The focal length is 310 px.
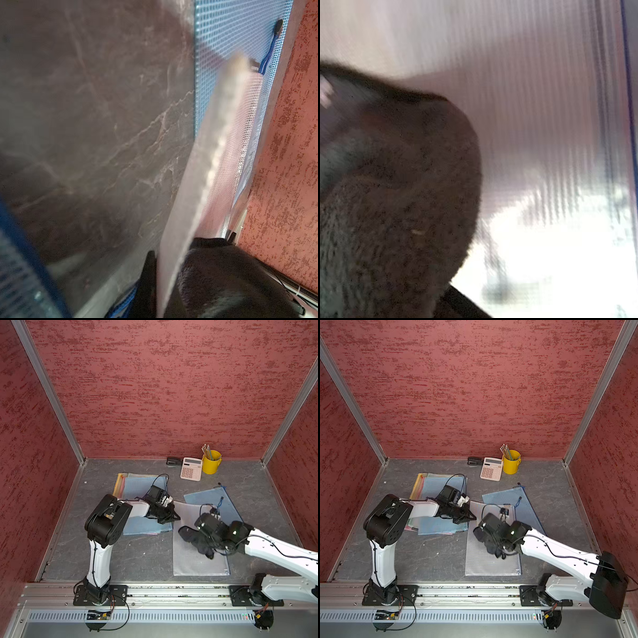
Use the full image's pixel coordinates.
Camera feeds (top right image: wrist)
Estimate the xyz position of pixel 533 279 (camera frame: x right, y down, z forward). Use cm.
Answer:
(2.8, 6.6, 20.3)

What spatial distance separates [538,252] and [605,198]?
0.045 m

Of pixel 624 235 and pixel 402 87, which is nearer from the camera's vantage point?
pixel 402 87

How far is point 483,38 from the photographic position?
186mm

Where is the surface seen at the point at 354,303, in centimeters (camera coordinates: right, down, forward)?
(-2.9, 3.2, 6.8)

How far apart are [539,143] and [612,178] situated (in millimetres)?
40

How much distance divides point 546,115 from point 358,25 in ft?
0.398

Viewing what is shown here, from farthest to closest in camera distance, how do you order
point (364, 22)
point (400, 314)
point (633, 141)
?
1. point (633, 141)
2. point (364, 22)
3. point (400, 314)

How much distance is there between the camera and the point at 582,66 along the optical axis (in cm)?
19.3

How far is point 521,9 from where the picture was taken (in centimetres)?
18.7

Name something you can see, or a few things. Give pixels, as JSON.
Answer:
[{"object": "dark cloth", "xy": [381, 203]}]

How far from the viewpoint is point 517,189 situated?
0.646ft

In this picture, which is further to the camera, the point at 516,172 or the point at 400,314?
the point at 516,172

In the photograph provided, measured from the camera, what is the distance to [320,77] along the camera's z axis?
0.173 meters

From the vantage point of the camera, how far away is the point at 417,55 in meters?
0.182

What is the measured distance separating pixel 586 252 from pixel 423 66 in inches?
5.36

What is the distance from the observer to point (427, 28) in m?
0.182

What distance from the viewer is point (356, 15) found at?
0.576ft
